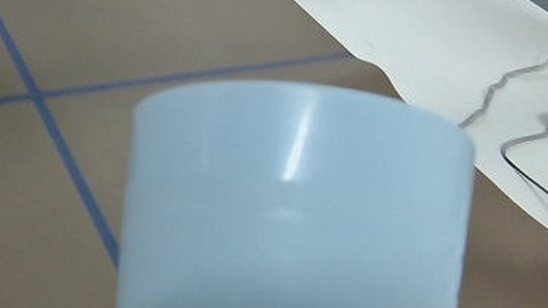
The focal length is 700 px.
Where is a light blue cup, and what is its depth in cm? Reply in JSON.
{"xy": [296, 213], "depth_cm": 11.4}
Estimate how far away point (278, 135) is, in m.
0.118
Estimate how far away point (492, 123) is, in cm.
100.4
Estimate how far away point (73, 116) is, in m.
0.664
